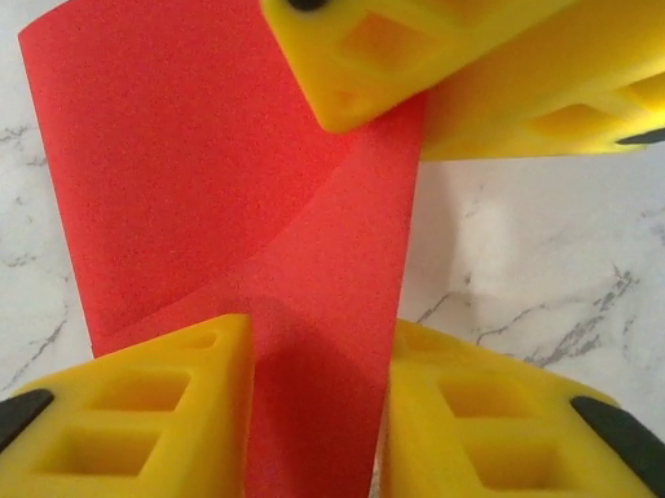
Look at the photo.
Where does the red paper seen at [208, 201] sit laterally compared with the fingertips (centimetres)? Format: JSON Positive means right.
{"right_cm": -2.4}
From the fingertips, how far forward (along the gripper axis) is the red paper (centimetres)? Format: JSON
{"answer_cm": 3.1}
